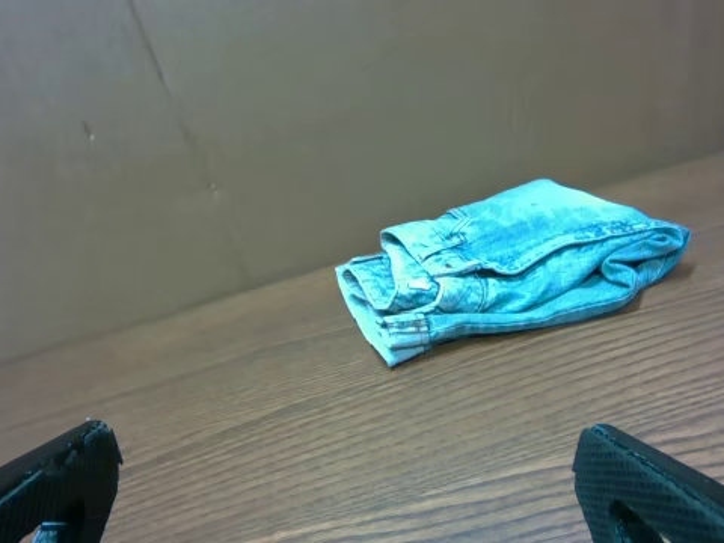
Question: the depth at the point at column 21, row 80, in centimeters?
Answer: 50.1 cm

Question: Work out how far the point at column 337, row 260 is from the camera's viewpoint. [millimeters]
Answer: 645 mm

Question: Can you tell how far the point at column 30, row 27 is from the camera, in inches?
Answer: 18.9 in

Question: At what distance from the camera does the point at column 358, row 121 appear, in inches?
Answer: 22.5 in

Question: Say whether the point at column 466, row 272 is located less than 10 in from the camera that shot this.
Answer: no

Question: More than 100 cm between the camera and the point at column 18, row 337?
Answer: no

